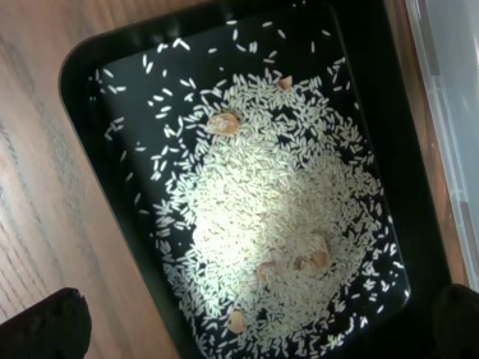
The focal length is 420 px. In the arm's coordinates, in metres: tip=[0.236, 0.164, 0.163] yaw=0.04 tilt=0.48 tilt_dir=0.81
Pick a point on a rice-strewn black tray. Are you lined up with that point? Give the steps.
Rice-strewn black tray: at (322, 7)
Spot straight below the gripper: (159, 179)
Error right in the picture: about 0.109 m
Error up in the picture: about 0.113 m
Picture right, in the arm's axes = (cos(yaw), sin(yaw)) = (cos(0.04), sin(0.04)) = (0.999, 0.040)
Picture up, in the arm's axes = (-sin(yaw), cos(yaw)) = (-0.040, 0.999)
Move = error right * picture right + error up * picture up = 0.109 * (0.999, 0.040) + 0.113 * (-0.040, 0.999) = (0.104, 0.117) m
New position = tip + move = (0.236, 0.164) + (0.104, 0.117) = (0.340, 0.281) m
Length of the move = sqrt(0.104^2 + 0.117^2) = 0.157 m
Lined up (within 0.02 m)? 0.157 >= 0.02, so no
